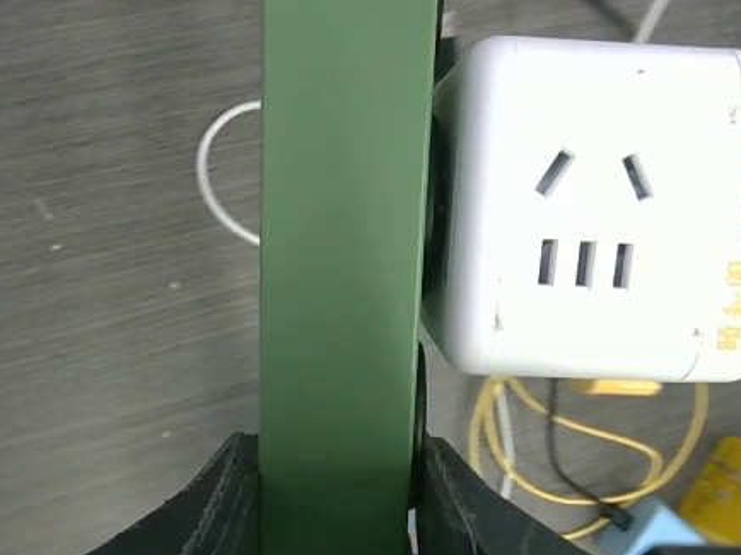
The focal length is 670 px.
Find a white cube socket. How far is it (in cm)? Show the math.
Location: (629, 176)
Edge pixels: (610, 376), (629, 45)
Size in pixels = sqrt((629 - 610)**2 + (376 - 45)**2) = 332 px
Real size ~ 5.3 cm
Depth = focal length * real size / size in pixels = 670 * 5.3 / 332 = 10.7 cm
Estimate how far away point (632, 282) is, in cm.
11.0
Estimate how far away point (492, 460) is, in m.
0.374
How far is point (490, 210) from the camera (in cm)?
10.7
